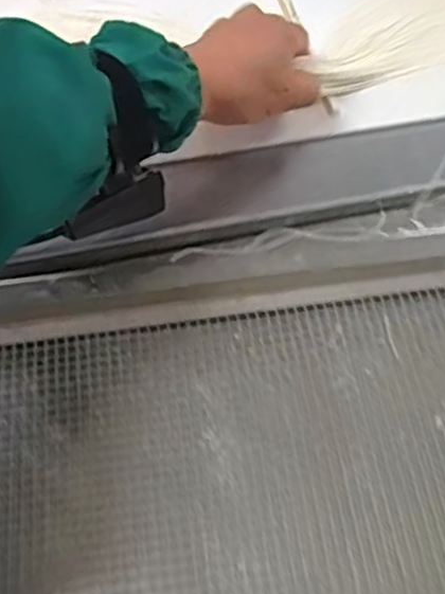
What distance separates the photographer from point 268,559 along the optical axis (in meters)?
0.424

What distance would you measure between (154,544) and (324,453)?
0.109m

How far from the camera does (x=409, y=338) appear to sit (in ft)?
1.590

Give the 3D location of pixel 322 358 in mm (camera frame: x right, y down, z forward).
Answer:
(64, 37, 477)

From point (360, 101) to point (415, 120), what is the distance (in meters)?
0.045

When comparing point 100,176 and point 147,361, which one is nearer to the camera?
point 100,176

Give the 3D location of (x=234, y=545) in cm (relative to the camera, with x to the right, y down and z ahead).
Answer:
(0.7, 13.3, 42.7)

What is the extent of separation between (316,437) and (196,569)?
99mm

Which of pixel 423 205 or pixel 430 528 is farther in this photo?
pixel 423 205

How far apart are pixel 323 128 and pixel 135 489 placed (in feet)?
0.936

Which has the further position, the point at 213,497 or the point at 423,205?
the point at 423,205

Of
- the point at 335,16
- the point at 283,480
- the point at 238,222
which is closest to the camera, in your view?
the point at 283,480

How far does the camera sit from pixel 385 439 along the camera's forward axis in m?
0.458

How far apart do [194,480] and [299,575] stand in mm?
75

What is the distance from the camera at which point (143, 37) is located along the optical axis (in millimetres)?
420

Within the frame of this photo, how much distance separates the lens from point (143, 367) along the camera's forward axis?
0.473m

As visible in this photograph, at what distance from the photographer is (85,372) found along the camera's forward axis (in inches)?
18.44

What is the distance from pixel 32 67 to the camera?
35.0 centimetres

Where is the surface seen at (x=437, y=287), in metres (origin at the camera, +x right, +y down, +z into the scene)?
(0.143, -0.007, 0.495)

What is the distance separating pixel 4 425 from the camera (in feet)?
1.490

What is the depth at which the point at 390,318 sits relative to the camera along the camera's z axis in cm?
48.9

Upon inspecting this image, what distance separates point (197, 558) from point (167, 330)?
133 mm

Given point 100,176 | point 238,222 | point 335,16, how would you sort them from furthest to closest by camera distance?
point 335,16 → point 238,222 → point 100,176
